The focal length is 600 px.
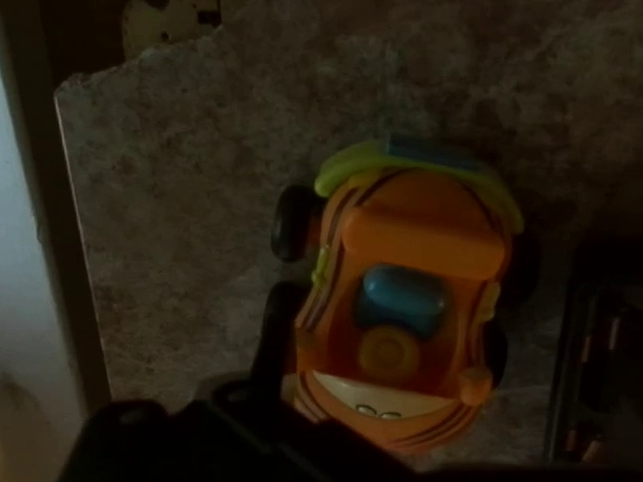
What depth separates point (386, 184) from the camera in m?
0.181

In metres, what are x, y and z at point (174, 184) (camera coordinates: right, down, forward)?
(-0.059, -0.023, 0.243)

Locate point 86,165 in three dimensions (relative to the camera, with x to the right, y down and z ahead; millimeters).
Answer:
(-94, -30, 245)

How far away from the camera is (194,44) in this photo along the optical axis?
0.218 m

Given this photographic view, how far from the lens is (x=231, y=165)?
0.236 m

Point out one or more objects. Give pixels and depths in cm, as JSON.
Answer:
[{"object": "toy car", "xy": [403, 299], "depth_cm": 18.4}, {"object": "bench", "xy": [188, 200], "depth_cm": 24.5}]

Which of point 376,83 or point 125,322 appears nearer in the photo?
point 376,83

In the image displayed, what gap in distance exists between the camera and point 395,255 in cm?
17.4

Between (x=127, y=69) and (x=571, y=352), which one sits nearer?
(x=571, y=352)

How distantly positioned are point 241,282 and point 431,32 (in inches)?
5.01

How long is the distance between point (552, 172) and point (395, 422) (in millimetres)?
108

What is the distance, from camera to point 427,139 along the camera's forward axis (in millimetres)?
220

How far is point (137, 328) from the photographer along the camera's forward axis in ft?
0.908

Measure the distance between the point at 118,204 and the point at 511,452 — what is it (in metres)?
0.213

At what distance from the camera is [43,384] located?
0.362 metres

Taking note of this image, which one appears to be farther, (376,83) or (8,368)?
(8,368)

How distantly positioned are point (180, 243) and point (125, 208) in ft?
0.086

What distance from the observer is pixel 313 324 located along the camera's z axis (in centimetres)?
19.4
